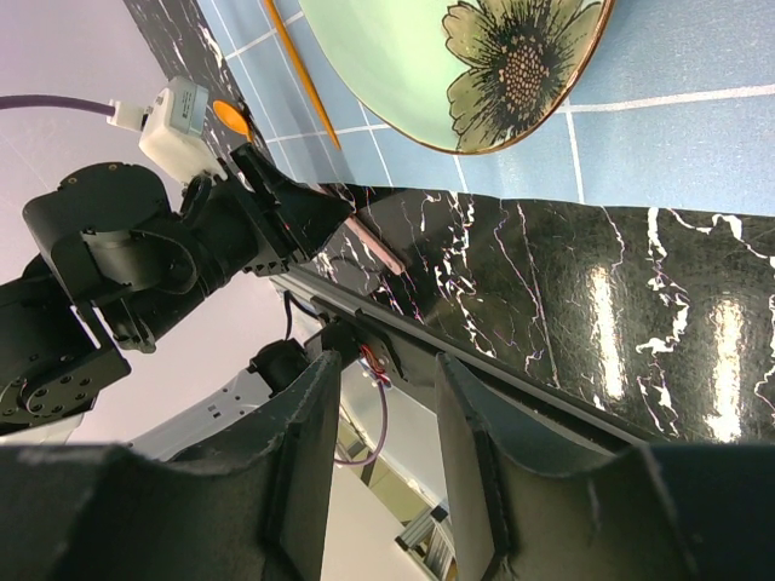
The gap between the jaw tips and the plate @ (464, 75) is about 15.4 centimetres.
